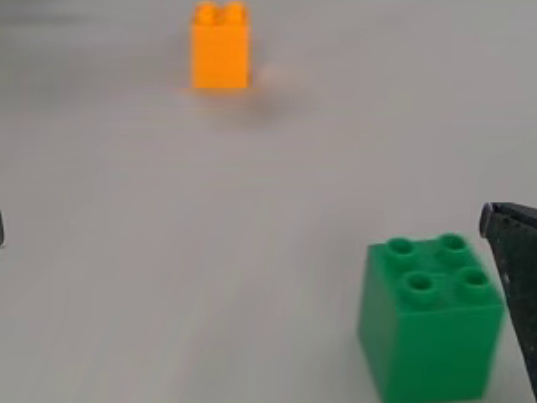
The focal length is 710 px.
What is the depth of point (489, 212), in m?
0.10
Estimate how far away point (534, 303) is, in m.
0.09
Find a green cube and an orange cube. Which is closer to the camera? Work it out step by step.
Green cube: pixel (430, 319), depth ~ 19.8 cm
Orange cube: pixel (221, 43), depth ~ 38.0 cm
Comparison: 19.8 < 38.0
Answer: green cube
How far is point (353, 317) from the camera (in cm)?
24.5
